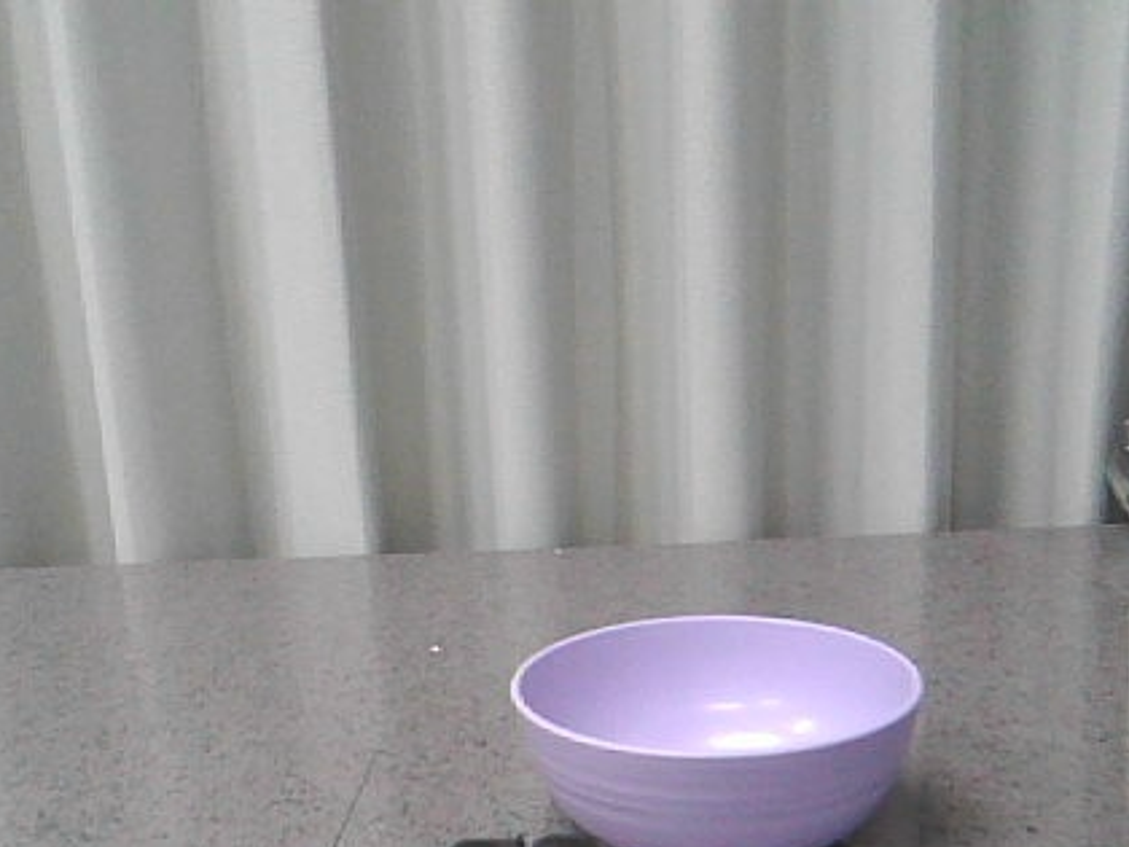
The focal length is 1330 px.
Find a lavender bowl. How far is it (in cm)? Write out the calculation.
Location: (667, 773)
Edges: (530, 743), (909, 743)
Span in the image = 909 - 530 = 379 px
Real span ≈ 11.4 cm
Depth = focal length × real span / span in the image = 1330 × 11.4 / 379 = 40.0 cm
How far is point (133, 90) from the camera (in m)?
0.817
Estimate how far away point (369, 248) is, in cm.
83.3
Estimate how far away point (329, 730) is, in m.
0.571
